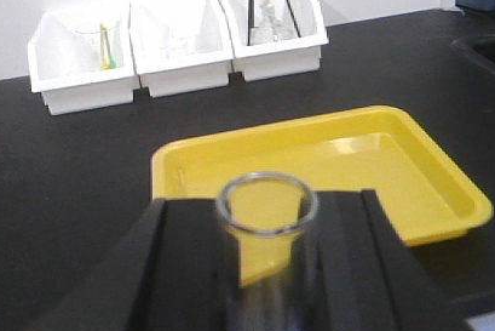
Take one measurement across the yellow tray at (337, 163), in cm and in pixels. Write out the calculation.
Real span: about 34.2 cm
Edge pixels: (196, 137), (479, 190)
Span in pixels = sqrt((479 - 196)^2 + (190 - 137)^2) = 288 px
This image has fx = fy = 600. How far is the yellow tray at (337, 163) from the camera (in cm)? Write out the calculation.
Depth = focal length * real span / span in pixels = 600 * 34.2 / 288 = 71.2 cm
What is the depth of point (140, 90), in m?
0.99
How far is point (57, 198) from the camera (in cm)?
72.6
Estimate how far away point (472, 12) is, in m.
1.18
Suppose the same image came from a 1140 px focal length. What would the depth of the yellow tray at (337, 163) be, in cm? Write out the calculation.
Depth = focal length * real span / span in pixels = 1140 * 34.2 / 288 = 135.4 cm
